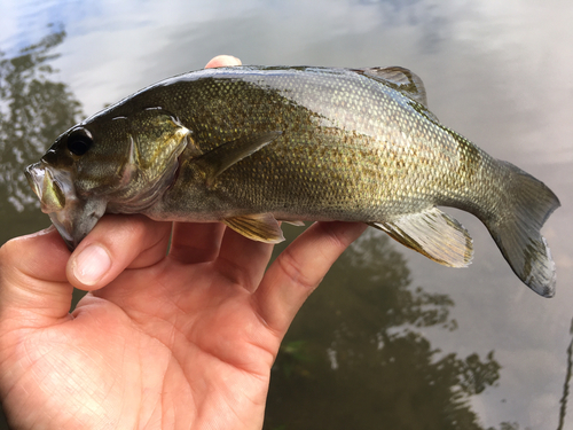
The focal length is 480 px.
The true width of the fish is 6.2cm.
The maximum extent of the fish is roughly 18.5cm.
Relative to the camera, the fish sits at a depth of 17.1cm.
